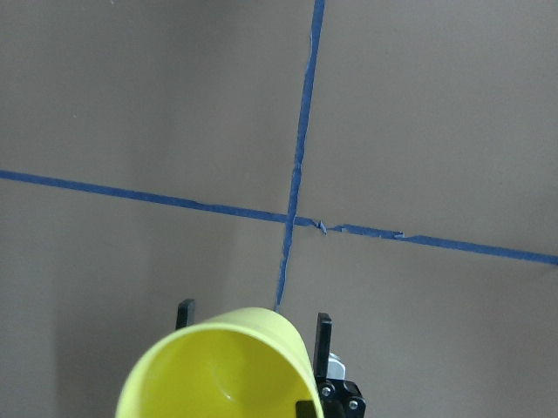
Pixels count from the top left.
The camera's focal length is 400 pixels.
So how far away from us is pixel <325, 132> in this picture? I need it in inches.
Approximately 16.9 inches
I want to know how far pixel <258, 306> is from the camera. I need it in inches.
Approximately 18.7 inches
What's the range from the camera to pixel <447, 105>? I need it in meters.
Approximately 0.413 meters
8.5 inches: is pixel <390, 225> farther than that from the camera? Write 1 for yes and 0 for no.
1
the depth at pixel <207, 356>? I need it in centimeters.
Approximately 20.9 centimeters
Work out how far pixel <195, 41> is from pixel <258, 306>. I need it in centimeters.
Approximately 30.2 centimeters
